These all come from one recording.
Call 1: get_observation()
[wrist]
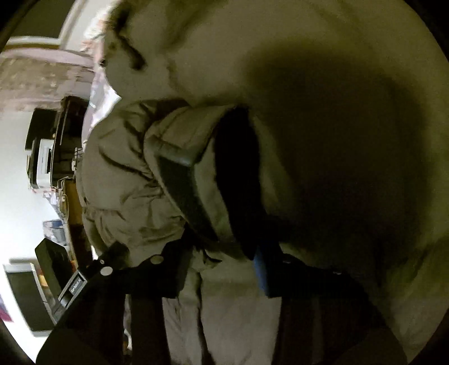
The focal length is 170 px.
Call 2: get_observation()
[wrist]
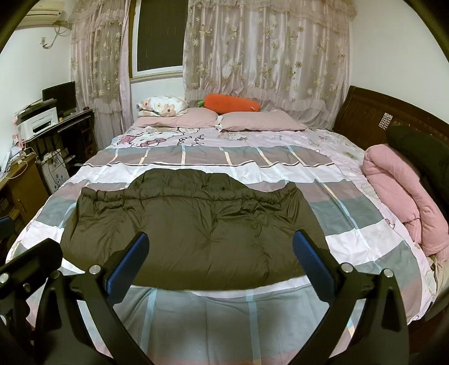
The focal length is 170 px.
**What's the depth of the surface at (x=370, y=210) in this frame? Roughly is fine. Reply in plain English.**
The distance between the lens and the surface at (x=370, y=210) is 471 mm.

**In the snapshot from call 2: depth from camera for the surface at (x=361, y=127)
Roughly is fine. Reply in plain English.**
As far as I can tell, the surface at (x=361, y=127) is 1099 mm from the camera.

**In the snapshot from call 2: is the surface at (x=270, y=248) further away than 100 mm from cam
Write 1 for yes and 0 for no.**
1

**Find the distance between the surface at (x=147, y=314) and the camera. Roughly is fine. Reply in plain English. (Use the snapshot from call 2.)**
The range from the camera to the surface at (x=147, y=314) is 236 mm.

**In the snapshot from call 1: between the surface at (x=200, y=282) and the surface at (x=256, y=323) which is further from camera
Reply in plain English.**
Comparing the surface at (x=256, y=323) and the surface at (x=200, y=282), the more distant object is the surface at (x=200, y=282).

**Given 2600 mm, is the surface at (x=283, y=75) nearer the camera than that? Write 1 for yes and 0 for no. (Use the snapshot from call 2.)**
1

